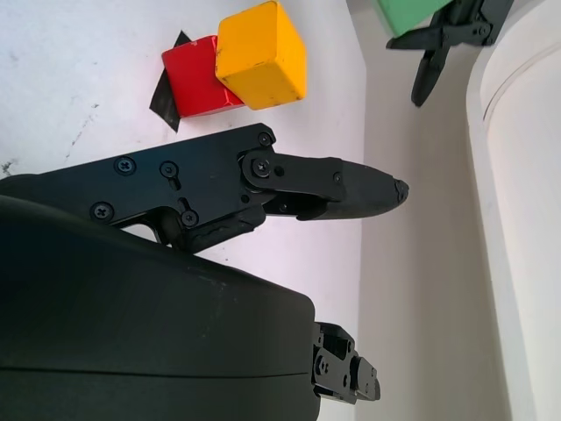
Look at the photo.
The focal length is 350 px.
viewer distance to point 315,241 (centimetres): 51.9
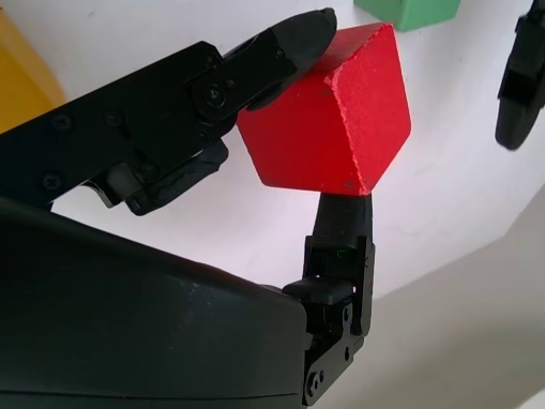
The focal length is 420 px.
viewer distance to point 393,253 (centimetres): 66.1
